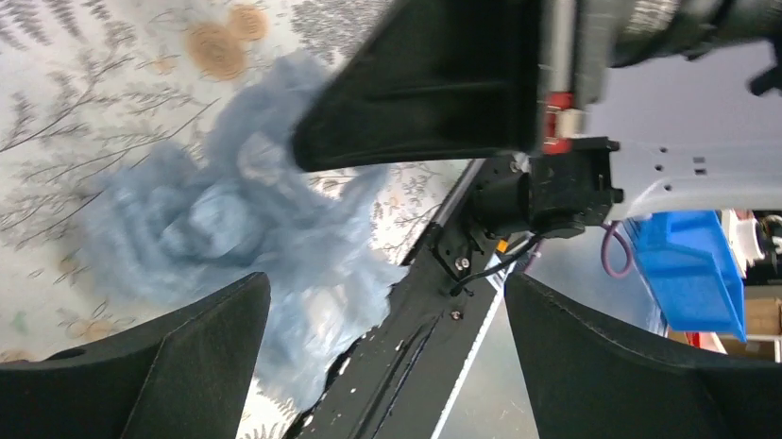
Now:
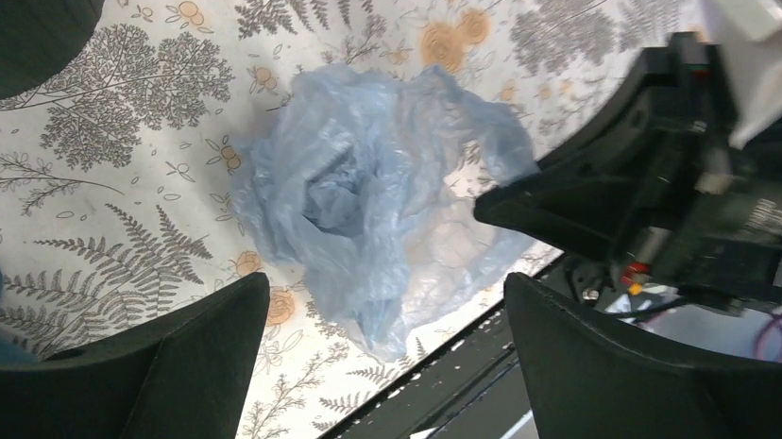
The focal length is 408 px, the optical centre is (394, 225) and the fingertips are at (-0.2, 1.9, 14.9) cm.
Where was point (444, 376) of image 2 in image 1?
[341, 406]
